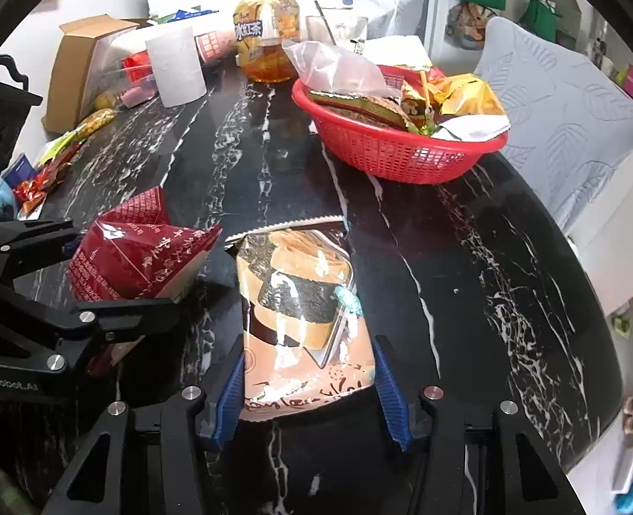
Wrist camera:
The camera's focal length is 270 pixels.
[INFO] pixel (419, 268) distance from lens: 15.0 centimeters
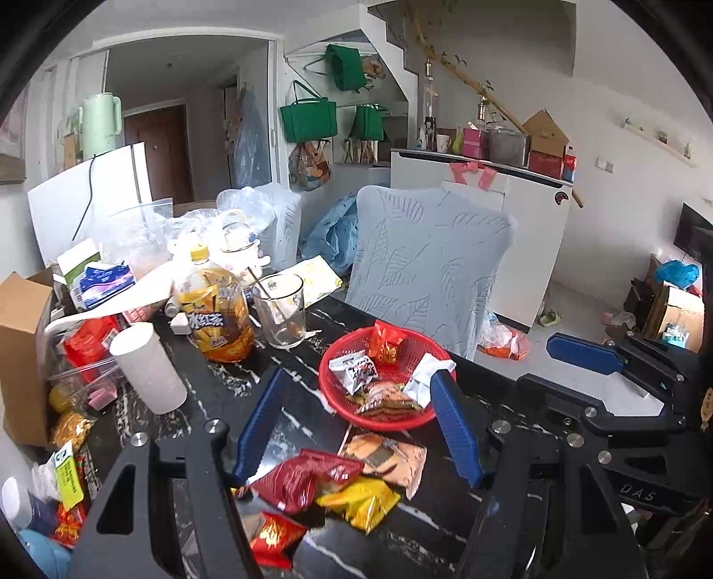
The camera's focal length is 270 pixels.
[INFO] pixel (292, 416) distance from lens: 34.3 centimeters
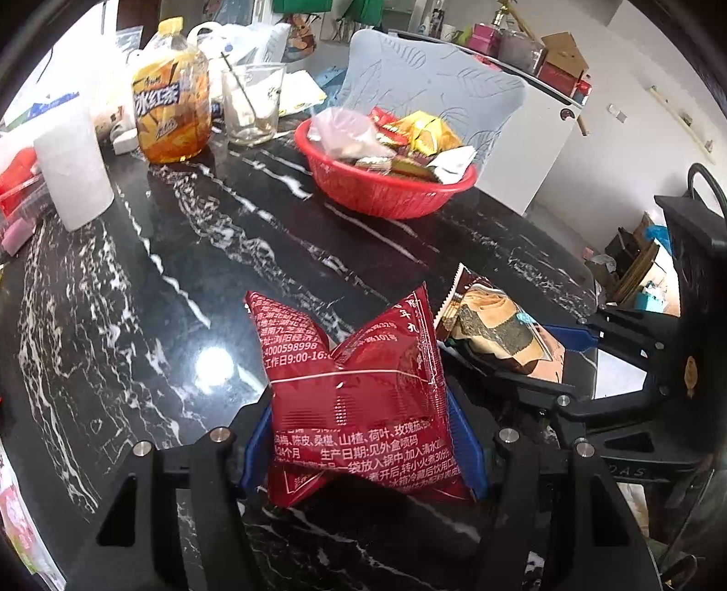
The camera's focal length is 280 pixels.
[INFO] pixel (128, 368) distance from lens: 12.5 centimeters
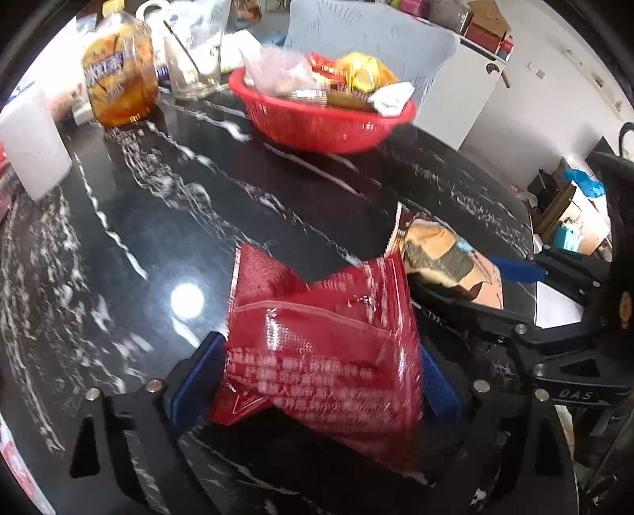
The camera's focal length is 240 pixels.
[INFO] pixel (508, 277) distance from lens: 14.0 centimeters
